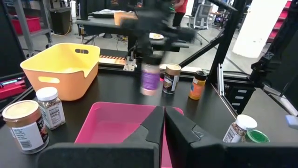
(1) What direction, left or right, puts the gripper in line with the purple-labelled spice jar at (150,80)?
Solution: Confirmed: left.
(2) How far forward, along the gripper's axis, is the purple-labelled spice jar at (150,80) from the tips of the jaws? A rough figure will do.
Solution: 28 cm from the fingertips.
